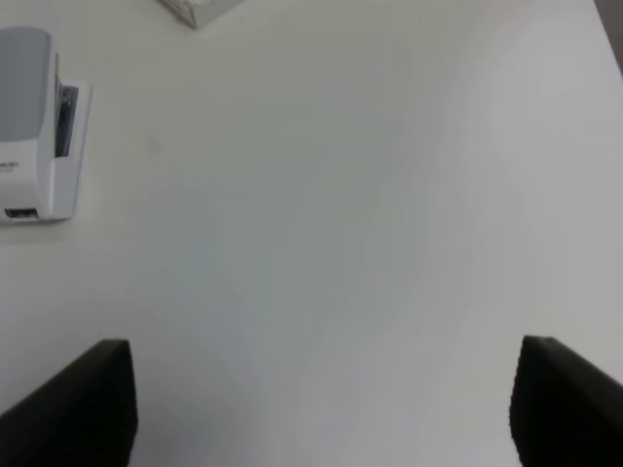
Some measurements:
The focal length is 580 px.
The end effector reaches the stapler with its fingertips after moving 18.0 centimetres left, 0.1 centimetres up and 29.9 centimetres forward.
